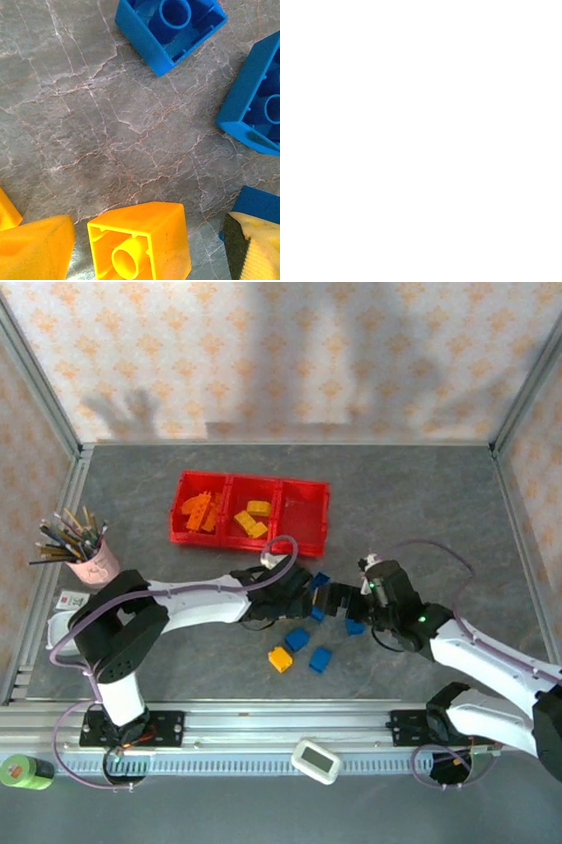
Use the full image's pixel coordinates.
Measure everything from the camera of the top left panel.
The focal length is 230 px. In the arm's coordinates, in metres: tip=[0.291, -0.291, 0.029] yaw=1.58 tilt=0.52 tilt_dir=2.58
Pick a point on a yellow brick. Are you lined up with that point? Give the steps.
Yellow brick: pixel (138, 241)
Where the gripper would land: (147, 225)
Gap right in the picture ≈ -0.005 m
Gap up in the picture ≈ -0.004 m
Picture right, in the arm's axes = (cos(yaw), sin(yaw)) = (cos(1.58), sin(1.58)) = (-0.009, 1.000)
Picture up, in the arm's axes = (-sin(yaw), cos(yaw)) = (-1.000, -0.009)
Move = gap right × picture right + gap up × picture up = -0.005 × (-0.009, 1.000) + (-0.004) × (-1.000, -0.009) = (0.004, -0.005) m
Goal = tip + move = (0.291, -0.291) + (0.004, -0.005) = (0.295, -0.296) m
Distance to move = √(0.004² + (-0.005)²) = 0.006 m
Lined up (within 0.02 m)? 0.006 < 0.02, so yes
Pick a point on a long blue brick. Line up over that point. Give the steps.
Long blue brick: pixel (275, 94)
Where the gripper would land: (147, 225)
Gap right in the picture ≈ 0.063 m
Gap up in the picture ≈ 0.054 m
Picture right, in the arm's axes = (cos(yaw), sin(yaw)) = (cos(1.58), sin(1.58)) = (-0.009, 1.000)
Picture up, in the arm's axes = (-sin(yaw), cos(yaw)) = (-1.000, -0.009)
Move = gap right × picture right + gap up × picture up = 0.063 × (-0.009, 1.000) + 0.054 × (-1.000, -0.009) = (-0.055, 0.063) m
Goal = tip + move = (0.291, -0.291) + (-0.055, 0.063) = (0.236, -0.228) m
Distance to move = √((-0.055)² + 0.063²) = 0.084 m
Already lined up (within 0.02 m)? 0.084 ≥ 0.02, so no
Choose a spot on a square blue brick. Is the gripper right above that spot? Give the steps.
Square blue brick: pixel (170, 26)
Where the gripper would land: (147, 225)
Gap right in the picture ≈ 0.009 m
Gap up in the picture ≈ 0.078 m
Picture right, in the arm's axes = (cos(yaw), sin(yaw)) = (cos(1.58), sin(1.58)) = (-0.009, 1.000)
Picture up, in the arm's axes = (-sin(yaw), cos(yaw)) = (-1.000, -0.009)
Move = gap right × picture right + gap up × picture up = 0.009 × (-0.009, 1.000) + 0.078 × (-1.000, -0.009) = (-0.078, 0.008) m
Goal = tip + move = (0.291, -0.291) + (-0.078, 0.008) = (0.213, -0.283) m
Distance to move = √((-0.078)² + 0.008²) = 0.078 m
Lined up (within 0.02 m)? 0.078 ≥ 0.02, so no
